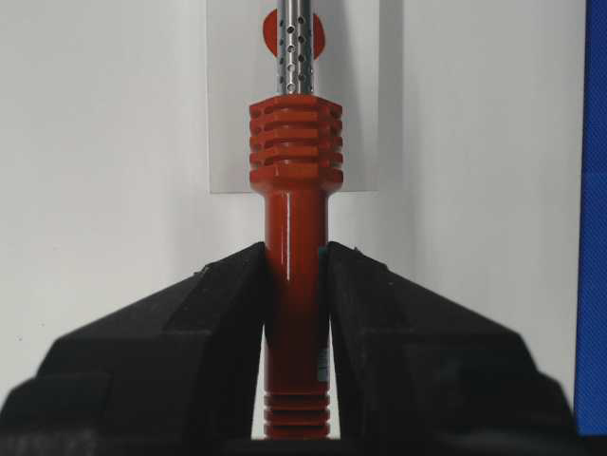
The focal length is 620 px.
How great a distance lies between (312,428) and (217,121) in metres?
0.101

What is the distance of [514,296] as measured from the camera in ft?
0.776

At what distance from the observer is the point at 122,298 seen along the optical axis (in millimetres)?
212

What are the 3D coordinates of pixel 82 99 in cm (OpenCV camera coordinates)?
(-7.1, -4.5, 20.2)

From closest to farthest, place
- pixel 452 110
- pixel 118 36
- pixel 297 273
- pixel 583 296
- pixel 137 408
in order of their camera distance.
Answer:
pixel 137 408 → pixel 297 273 → pixel 118 36 → pixel 452 110 → pixel 583 296

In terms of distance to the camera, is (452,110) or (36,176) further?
(452,110)

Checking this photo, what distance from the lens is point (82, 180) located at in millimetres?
205

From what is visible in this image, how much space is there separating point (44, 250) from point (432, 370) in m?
0.167

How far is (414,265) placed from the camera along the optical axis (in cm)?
22.8

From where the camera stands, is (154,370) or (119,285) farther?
(119,285)

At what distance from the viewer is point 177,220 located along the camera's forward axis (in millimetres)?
212

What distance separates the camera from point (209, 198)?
0.698 ft

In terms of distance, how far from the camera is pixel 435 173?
8.89 inches

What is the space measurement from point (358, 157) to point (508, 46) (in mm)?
74

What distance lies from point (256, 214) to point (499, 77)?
0.335 feet

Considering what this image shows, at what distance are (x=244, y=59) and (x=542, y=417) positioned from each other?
0.157 metres

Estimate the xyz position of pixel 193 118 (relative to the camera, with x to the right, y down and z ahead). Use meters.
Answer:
(-0.036, -0.040, 0.209)

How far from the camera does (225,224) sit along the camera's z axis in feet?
0.704

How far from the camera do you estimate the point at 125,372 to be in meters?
0.073

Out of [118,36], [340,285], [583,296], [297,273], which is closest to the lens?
[340,285]

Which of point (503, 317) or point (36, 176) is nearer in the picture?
point (36, 176)

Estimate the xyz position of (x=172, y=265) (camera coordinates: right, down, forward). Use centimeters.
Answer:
(-4.4, 1.0, 21.3)

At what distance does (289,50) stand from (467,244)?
0.360 ft
